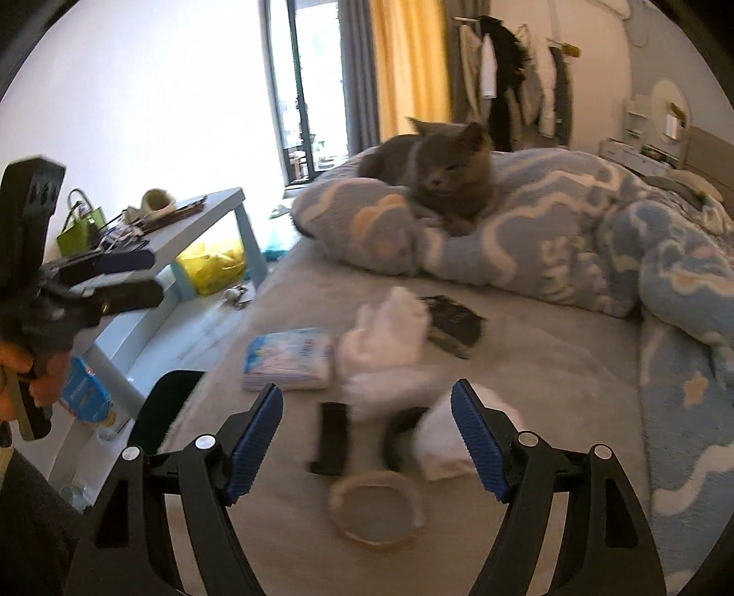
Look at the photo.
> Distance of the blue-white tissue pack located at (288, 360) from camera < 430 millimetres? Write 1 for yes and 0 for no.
1
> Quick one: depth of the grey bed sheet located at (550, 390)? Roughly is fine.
196 millimetres
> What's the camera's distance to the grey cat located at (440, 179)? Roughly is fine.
302 millimetres
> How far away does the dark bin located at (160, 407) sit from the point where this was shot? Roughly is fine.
397 millimetres
